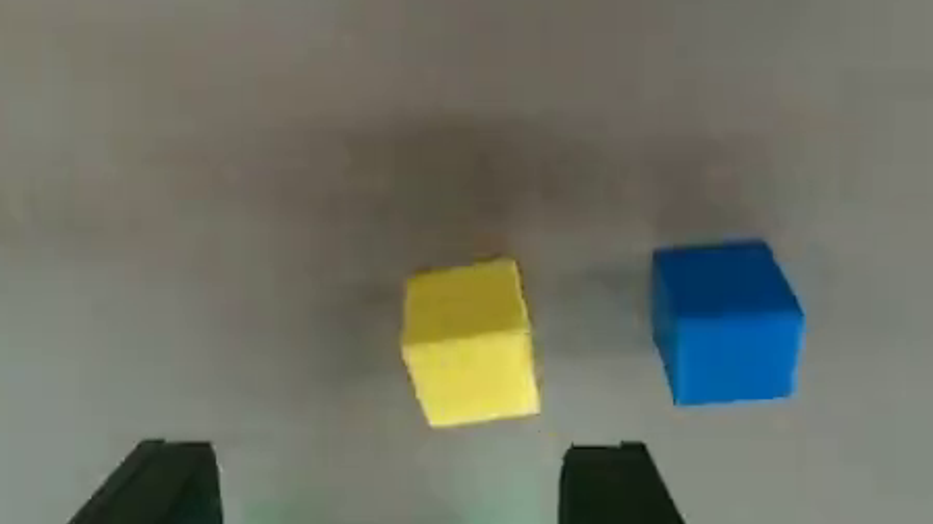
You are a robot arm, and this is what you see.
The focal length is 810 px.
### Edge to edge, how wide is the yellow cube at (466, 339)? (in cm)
A gripper closing on the yellow cube at (466, 339) needs an opening of about 5.4 cm.

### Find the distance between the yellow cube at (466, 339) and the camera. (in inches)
Measured from the camera, the yellow cube at (466, 339) is 12.8 in away.

